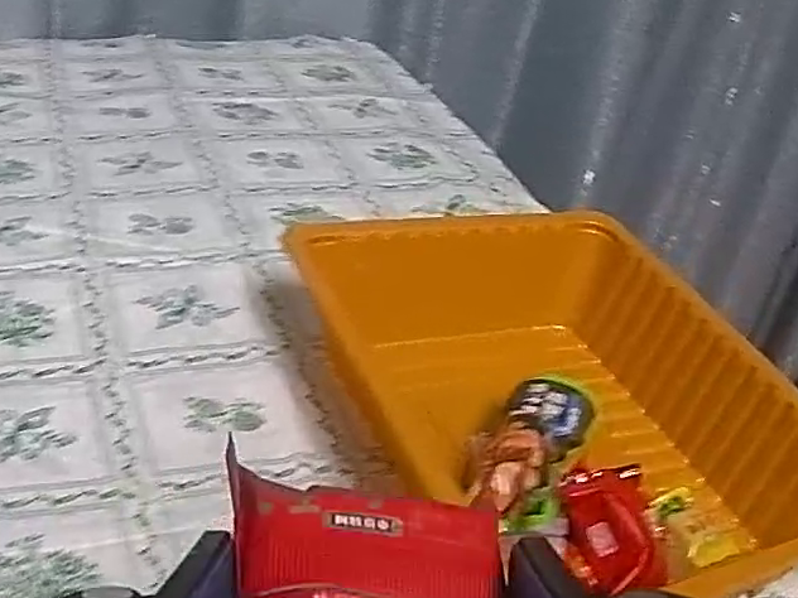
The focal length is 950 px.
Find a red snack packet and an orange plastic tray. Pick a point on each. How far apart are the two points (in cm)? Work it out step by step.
Red snack packet: pixel (602, 505), depth ≈ 38.2 cm
Orange plastic tray: pixel (441, 310), depth ≈ 53.1 cm
Offset across the image ≈ 10.2 cm
Depth offset = 53.1 - 38.2 = 14.9 cm
Total distance = √(offset across the image² + depth offset²) = √(10.2² + 14.9²) = 18.1 cm
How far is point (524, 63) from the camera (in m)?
1.132
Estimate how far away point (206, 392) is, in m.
0.464
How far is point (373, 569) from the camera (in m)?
0.143
